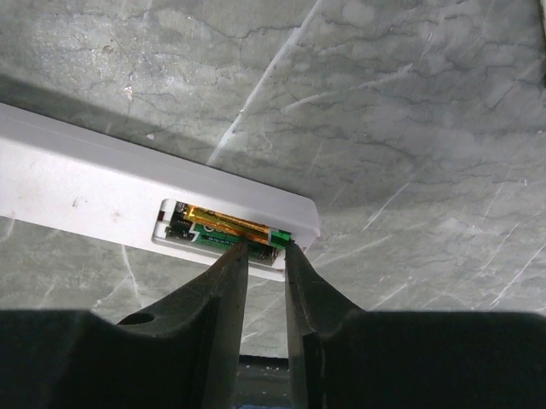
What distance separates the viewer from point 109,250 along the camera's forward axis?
0.175 m

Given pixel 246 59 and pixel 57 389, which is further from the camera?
pixel 246 59

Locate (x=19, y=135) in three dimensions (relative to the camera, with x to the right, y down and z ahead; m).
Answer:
(-0.080, -0.022, 0.116)

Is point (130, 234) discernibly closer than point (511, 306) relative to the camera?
Yes

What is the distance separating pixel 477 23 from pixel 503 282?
5.76 inches

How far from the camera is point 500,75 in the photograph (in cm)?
12.8

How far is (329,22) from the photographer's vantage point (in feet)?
0.378

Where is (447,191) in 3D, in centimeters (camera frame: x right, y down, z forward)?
(7.6, -0.6, 16.0)

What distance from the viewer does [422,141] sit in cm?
14.3

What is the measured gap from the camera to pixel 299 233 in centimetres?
14.5

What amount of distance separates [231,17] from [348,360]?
110mm

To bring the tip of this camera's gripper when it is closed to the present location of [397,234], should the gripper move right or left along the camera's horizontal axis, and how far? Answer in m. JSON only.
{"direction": "right", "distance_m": 0.063}

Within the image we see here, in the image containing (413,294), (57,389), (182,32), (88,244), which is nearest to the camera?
(57,389)

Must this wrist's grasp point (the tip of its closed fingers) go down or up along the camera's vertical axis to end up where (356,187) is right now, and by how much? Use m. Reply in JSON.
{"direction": "up", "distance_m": 0.025}

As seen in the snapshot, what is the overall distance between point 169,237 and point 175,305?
66 millimetres

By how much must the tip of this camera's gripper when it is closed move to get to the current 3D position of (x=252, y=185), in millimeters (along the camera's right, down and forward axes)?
(-5, -26, -2)

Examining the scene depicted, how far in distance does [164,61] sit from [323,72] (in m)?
0.053

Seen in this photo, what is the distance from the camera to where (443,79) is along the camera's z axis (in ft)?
0.420

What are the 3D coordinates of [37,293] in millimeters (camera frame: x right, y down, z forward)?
(-123, 47, 194)

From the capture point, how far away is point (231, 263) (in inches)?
4.55

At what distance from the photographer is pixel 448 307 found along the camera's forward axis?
0.215 meters

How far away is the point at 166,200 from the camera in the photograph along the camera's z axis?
0.134 m

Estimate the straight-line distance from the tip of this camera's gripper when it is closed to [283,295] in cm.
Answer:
6.1

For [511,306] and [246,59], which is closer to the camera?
[246,59]

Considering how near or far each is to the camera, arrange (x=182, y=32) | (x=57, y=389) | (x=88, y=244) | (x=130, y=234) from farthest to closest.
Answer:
(x=88, y=244) > (x=130, y=234) > (x=182, y=32) > (x=57, y=389)

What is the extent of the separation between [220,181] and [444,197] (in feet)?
0.320

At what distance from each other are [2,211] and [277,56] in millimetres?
109
